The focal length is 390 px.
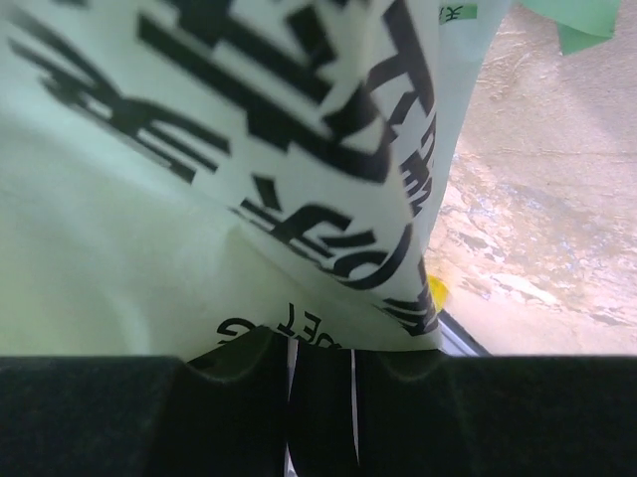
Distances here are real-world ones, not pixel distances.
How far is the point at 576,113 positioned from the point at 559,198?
0.06m

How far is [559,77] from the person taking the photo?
17.6 cm

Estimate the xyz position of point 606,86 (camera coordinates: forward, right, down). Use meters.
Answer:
(0.169, 0.124, -0.069)

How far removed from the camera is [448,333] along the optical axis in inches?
17.22

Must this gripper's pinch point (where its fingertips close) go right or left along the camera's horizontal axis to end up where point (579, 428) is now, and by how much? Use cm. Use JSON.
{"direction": "right", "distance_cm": 2.1}

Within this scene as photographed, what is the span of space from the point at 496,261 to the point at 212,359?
0.900 feet

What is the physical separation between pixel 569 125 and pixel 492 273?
151 mm

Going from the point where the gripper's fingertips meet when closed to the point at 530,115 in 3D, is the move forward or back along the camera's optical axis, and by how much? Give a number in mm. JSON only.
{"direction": "forward", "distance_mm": 47}

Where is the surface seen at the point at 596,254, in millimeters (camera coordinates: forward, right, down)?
(246, 173, 7)

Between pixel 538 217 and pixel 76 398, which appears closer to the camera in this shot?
pixel 76 398

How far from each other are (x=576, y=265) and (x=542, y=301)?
0.06 meters

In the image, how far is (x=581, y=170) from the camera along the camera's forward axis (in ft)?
0.68

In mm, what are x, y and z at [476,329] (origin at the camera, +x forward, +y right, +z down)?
(405, 157, 89)

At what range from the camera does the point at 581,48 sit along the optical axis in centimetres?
16.1

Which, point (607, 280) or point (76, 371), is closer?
point (76, 371)

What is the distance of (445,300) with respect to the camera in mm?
384

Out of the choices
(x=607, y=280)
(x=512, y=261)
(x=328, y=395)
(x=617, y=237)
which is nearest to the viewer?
(x=328, y=395)

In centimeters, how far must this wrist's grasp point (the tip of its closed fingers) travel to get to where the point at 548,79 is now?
14.2

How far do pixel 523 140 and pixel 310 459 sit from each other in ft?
0.63

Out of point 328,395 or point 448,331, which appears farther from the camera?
point 448,331

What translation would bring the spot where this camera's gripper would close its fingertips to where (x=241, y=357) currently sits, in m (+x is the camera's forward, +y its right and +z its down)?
(-0.074, -0.015, 0.006)

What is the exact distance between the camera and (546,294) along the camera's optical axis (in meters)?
0.30

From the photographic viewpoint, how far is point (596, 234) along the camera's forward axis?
0.23 metres

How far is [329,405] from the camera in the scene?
0.314 ft

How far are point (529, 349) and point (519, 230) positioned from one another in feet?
0.59

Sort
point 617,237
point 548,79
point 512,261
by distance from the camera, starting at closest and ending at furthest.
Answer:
point 548,79 < point 617,237 < point 512,261

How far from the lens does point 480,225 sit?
0.28 m
